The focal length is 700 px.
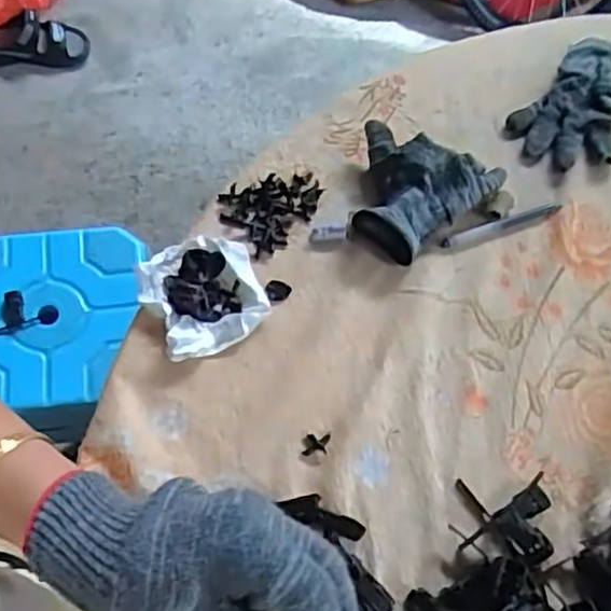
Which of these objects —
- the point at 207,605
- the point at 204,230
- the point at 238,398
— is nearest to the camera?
the point at 207,605

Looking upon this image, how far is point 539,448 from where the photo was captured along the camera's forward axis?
22.30 inches

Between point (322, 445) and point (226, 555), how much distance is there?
0.290 metres

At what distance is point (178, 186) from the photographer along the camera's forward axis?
1709 millimetres

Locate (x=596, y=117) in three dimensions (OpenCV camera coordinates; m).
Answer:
(0.287, -0.185, 0.722)

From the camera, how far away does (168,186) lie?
1.712 m

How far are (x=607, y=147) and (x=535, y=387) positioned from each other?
27.3 centimetres

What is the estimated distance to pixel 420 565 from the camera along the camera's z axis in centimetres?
51.6

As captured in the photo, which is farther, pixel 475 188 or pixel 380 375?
pixel 475 188

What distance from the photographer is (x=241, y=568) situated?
0.870 feet

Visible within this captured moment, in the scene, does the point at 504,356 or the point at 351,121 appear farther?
the point at 351,121

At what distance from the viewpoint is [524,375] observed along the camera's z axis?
0.596 m

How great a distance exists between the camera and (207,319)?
1.931 feet

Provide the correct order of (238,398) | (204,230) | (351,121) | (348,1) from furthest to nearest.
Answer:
(348,1), (351,121), (204,230), (238,398)

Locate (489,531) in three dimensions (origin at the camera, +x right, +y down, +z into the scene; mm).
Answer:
(137, 168, 520)

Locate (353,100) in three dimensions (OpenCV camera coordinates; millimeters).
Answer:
(49, -208, 727)

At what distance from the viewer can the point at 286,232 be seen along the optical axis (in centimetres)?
64.8

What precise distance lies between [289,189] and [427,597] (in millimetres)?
376

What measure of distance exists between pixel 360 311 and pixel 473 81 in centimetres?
31.9

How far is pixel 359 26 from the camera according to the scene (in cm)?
206.1

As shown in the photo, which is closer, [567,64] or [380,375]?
[380,375]

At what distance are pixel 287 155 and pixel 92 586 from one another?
49.7 centimetres

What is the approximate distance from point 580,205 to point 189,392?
0.407 metres
